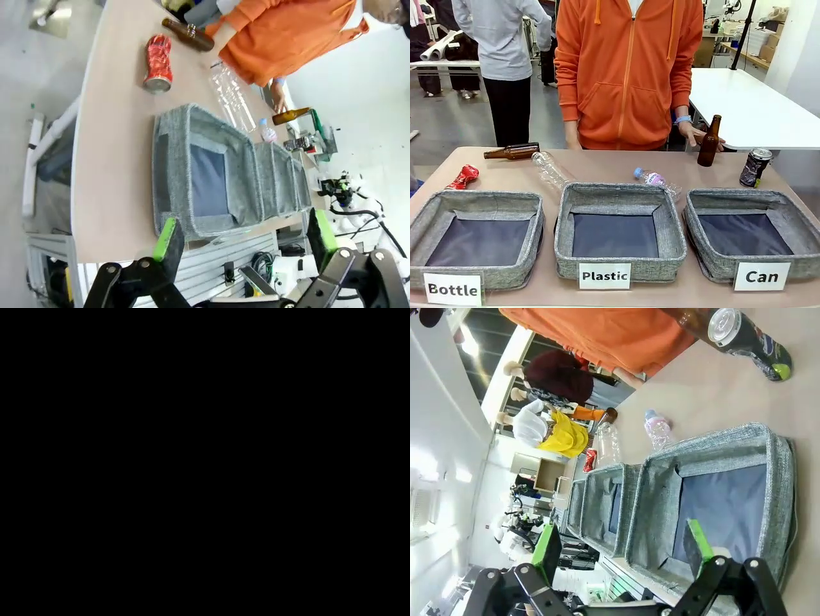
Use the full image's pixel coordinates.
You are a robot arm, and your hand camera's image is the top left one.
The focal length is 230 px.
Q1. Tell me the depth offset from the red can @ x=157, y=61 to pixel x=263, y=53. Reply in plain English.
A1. The depth offset of pixel x=263, y=53 relative to the red can @ x=157, y=61 is 0.390 m.

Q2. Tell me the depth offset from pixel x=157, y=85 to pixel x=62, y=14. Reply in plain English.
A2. The depth offset of pixel x=62, y=14 relative to pixel x=157, y=85 is 0.699 m.

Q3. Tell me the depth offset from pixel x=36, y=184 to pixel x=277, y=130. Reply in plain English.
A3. The depth offset of pixel x=277, y=130 relative to pixel x=36, y=184 is 0.270 m.

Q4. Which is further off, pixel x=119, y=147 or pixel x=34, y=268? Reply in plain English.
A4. In this photo, of pixel x=119, y=147 and pixel x=34, y=268, the more distant one is pixel x=34, y=268.

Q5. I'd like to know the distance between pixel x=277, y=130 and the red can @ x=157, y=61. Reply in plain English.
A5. A straight line from pixel x=277, y=130 to the red can @ x=157, y=61 would be 0.876 m long.

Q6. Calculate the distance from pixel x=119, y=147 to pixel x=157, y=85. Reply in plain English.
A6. In the real scene, pixel x=119, y=147 and pixel x=157, y=85 are separated by 0.147 m, point to point.

